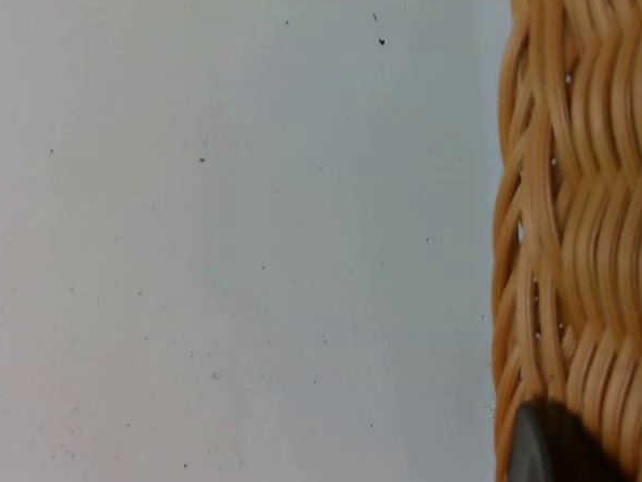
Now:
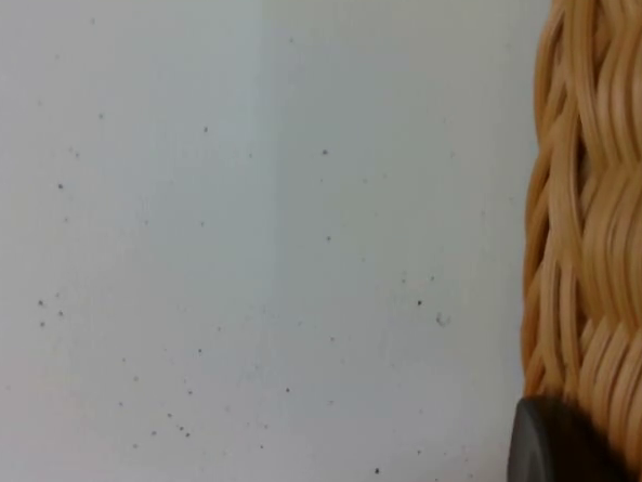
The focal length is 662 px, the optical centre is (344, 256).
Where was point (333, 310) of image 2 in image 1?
[156, 383]
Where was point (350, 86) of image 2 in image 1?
[156, 265]
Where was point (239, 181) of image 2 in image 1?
[98, 320]
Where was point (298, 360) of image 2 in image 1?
[137, 413]
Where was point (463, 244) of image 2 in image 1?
[227, 339]
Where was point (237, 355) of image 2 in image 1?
[102, 414]
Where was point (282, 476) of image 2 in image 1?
[133, 479]
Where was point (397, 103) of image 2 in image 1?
[183, 271]
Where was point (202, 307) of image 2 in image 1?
[81, 390]
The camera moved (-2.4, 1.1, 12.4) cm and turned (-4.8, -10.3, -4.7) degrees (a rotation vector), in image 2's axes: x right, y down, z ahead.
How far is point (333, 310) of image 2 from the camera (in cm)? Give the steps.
In image 1: (156, 383)
Lens distortion: small
Without the rotation = (156, 383) rotated by (4.8, 10.3, 4.7) degrees = (274, 313)
Parallax in x = 274 − 333 = -59 px
Pixels from centre = 274 − 344 = -70 px
Depth = (focal length × move right − pixels from centre × move ahead) / parallax = (662 × (-2.4) − (-70) × 12.4) / (-59) = (-1588.8 − (-868)) / (-59) = -720.8 / (-59) = 12.2 cm
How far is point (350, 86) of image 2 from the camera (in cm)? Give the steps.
In image 1: (156, 265)
Lens distortion: small
Without the rotation = (156, 265) rotated by (4.8, 10.3, 4.7) degrees = (281, 200)
Parallax in y = 200 − 86 = 114 px
Pixels from centre = 200 − 256 = -56 px
Depth = (focal length × move down − pixels from centre × move ahead) / parallax = (662 × 1.1 − (-56) × 12.4) / 114 = (728.2 − (-694.4)) / 114 = 1422.6 / 114 = 12.5 cm
